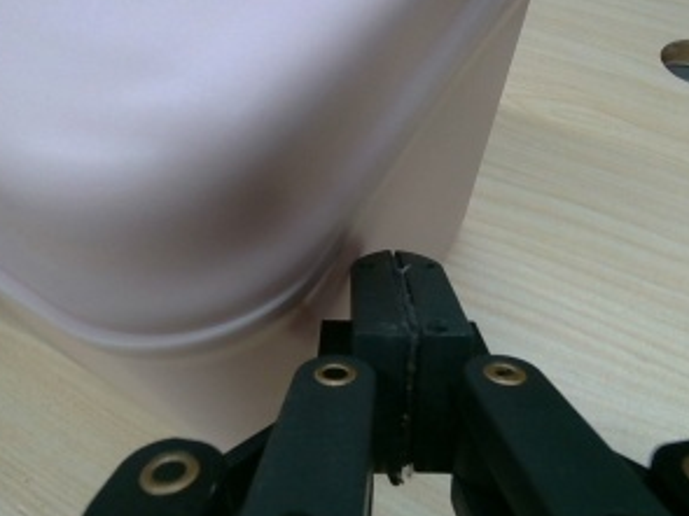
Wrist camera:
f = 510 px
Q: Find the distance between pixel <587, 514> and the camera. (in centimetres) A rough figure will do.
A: roughly 5 centimetres
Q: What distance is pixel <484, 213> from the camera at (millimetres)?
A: roughly 240 millimetres
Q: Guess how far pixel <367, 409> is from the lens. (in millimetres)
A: roughly 64 millimetres
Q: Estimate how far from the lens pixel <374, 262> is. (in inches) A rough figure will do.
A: roughly 4 inches
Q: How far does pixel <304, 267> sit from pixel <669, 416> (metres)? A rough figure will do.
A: roughly 0.17 metres
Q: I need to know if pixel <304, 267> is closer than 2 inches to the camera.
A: no
